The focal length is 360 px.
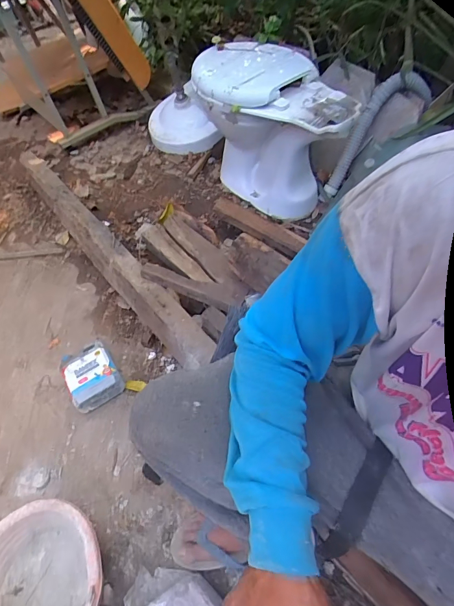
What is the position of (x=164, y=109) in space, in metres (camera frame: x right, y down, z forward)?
(-0.262, -0.809, 1.523)

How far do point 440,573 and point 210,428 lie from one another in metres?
0.270

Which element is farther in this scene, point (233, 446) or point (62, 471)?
point (62, 471)

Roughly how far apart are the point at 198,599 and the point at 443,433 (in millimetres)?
555

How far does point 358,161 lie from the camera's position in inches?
46.54

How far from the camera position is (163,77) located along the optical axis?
5.571 feet

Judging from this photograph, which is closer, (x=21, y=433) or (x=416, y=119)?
(x=21, y=433)

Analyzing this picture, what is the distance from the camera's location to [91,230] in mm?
1174

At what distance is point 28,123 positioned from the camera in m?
2.027

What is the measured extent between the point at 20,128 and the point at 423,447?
235.3 cm

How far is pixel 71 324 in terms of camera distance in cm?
111.1

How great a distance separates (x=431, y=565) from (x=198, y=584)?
0.454 metres

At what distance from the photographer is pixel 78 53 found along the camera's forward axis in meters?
1.703

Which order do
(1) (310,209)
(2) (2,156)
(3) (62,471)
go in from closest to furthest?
1. (3) (62,471)
2. (1) (310,209)
3. (2) (2,156)

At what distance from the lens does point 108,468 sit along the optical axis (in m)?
0.832

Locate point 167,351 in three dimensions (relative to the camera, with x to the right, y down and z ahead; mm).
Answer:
(-164, 133, 1007)

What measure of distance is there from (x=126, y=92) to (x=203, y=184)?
3.027 ft

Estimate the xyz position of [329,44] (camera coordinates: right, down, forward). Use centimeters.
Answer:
(37.3, -93.9, 132.4)

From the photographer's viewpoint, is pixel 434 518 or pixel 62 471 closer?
pixel 434 518

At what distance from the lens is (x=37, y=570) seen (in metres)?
0.693

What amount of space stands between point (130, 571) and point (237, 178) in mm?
1208

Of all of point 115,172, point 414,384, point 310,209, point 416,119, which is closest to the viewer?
point 414,384

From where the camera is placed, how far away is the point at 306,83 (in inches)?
40.27
